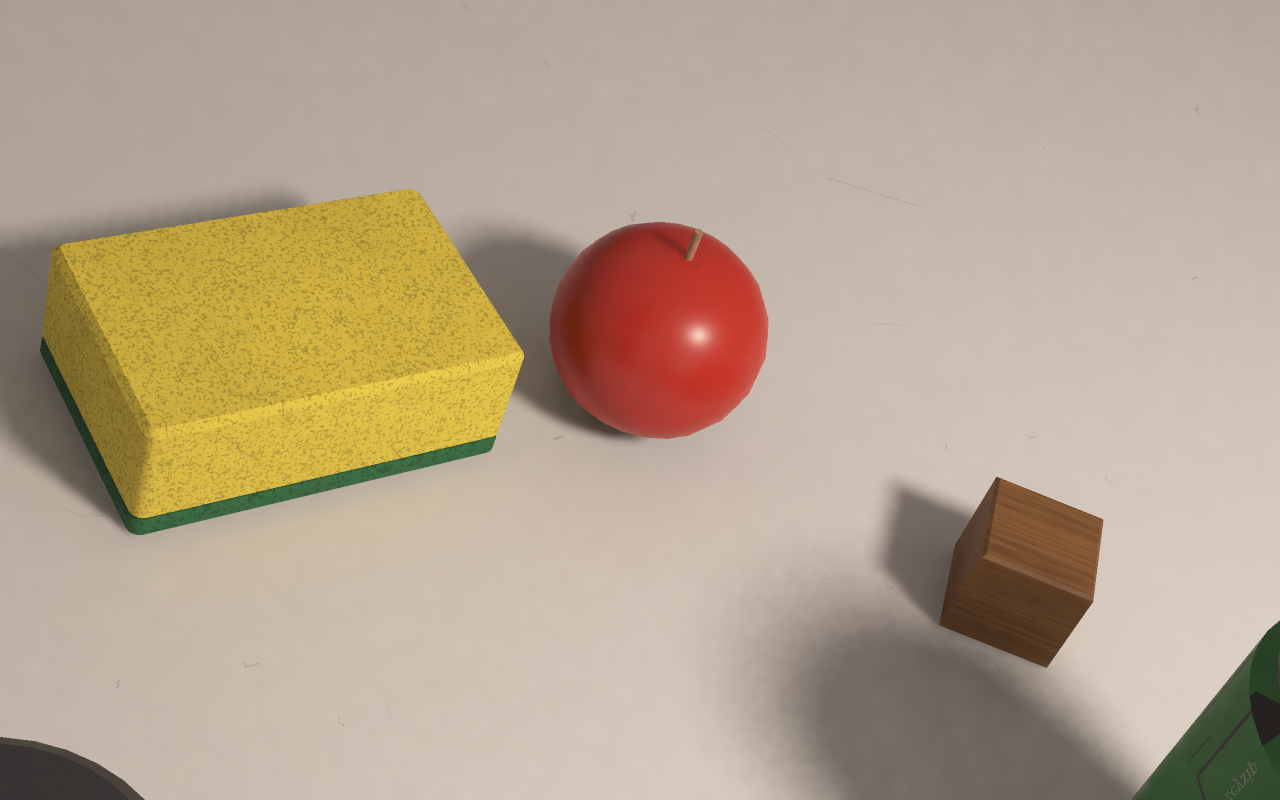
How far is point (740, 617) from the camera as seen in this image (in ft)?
1.943

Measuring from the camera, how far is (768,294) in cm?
69.2

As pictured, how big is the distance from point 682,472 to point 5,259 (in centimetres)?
20.6

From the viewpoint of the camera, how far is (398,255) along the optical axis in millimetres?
593

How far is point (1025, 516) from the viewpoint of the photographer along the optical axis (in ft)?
1.980

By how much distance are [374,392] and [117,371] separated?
66 mm

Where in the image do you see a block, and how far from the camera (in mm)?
(1022, 572), 589 mm

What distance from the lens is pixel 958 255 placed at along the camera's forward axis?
2.411 ft

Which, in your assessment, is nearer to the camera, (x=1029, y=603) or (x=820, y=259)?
(x=1029, y=603)

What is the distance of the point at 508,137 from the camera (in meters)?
0.709

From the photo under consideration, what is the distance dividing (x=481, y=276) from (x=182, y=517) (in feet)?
0.471

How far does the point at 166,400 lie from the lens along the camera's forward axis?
20.96 inches

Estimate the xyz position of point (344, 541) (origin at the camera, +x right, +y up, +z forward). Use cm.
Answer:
(-8.0, -3.8, 57.1)

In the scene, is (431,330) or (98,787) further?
(431,330)

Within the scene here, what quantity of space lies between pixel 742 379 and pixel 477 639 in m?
0.110

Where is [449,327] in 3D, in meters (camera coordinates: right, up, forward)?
(-0.052, 0.020, 0.579)

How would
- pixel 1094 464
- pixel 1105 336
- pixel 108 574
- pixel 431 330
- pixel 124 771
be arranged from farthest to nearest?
pixel 1105 336, pixel 1094 464, pixel 431 330, pixel 108 574, pixel 124 771

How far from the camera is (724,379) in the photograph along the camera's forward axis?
0.598 meters
